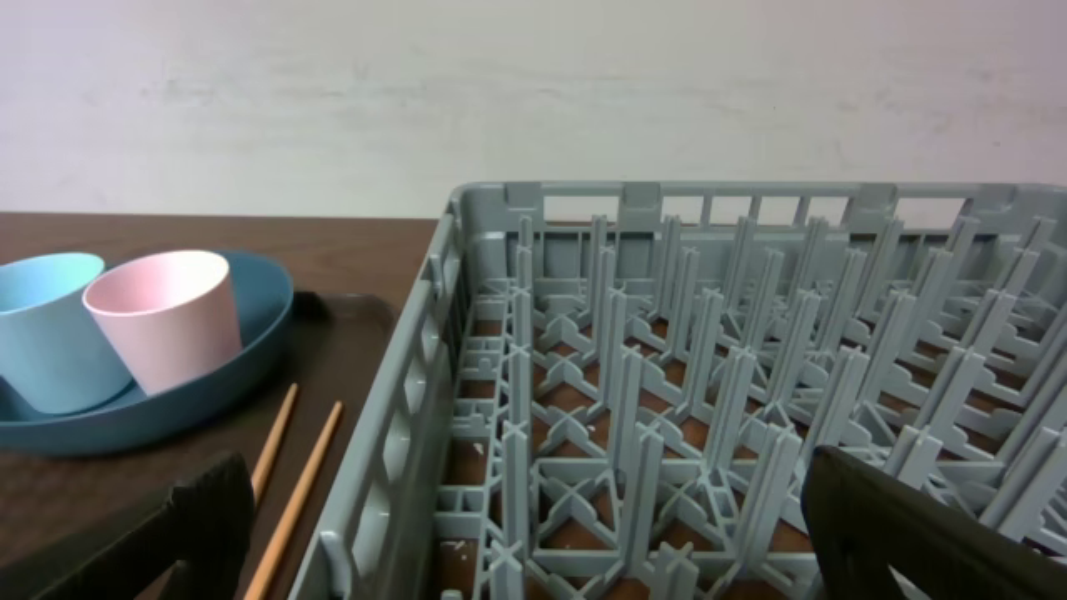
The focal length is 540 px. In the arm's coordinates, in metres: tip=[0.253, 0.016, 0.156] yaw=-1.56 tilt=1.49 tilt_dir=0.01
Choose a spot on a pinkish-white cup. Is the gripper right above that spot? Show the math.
Pinkish-white cup: at (154, 285)
Where the gripper would land: below the image
Gap right in the image ≈ -0.239 m
Gap up in the image ≈ 0.232 m
Image right, in the arm's axes = (cos(yaw), sin(yaw)) = (cos(-1.56), sin(-1.56)) = (0.011, -1.000)
Image up, in the arm's axes = (-sin(yaw), cos(yaw)) = (1.000, 0.011)
Move = gap right × image right + gap up × image up = -0.239 × (0.011, -1.000) + 0.232 × (1.000, 0.011) = (0.229, 0.242) m
Goal = tip + move = (0.253, 0.016) + (0.229, 0.242) = (0.482, 0.258) m
Length of the move = √(0.229² + 0.242²) = 0.333 m
Lined up (within 0.02 m)? 0.333 ≥ 0.02, so no
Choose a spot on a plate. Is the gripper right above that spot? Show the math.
Plate: at (135, 419)
Where the gripper would land: below the image
Gap right in the image ≈ -0.217 m
Gap up in the image ≈ 0.155 m
Image right, in the arm's axes = (cos(yaw), sin(yaw)) = (cos(-1.56), sin(-1.56)) = (0.011, -1.000)
Image up, in the arm's axes = (-sin(yaw), cos(yaw)) = (1.000, 0.011)
Move = gap right × image right + gap up × image up = -0.217 × (0.011, -1.000) + 0.155 × (1.000, 0.011) = (0.153, 0.219) m
Goal = tip + move = (0.253, 0.016) + (0.153, 0.219) = (0.406, 0.235) m
Length of the move = √(0.153² + 0.219²) = 0.267 m
Lined up (within 0.02 m)? 0.267 ≥ 0.02, so no
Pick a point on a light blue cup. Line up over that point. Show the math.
Light blue cup: at (64, 372)
Where the gripper would land: below the image
Gap right in the image ≈ -0.280 m
Gap up in the image ≈ 0.189 m
Image right, in the arm's axes = (cos(yaw), sin(yaw)) = (cos(-1.56), sin(-1.56)) = (0.011, -1.000)
Image up, in the arm's axes = (-sin(yaw), cos(yaw)) = (1.000, 0.011)
Move = gap right × image right + gap up × image up = -0.280 × (0.011, -1.000) + 0.189 × (1.000, 0.011) = (0.186, 0.282) m
Goal = tip + move = (0.253, 0.016) + (0.186, 0.282) = (0.439, 0.298) m
Length of the move = √(0.186² + 0.282²) = 0.338 m
Already lined up (within 0.02 m)? 0.338 ≥ 0.02, so no
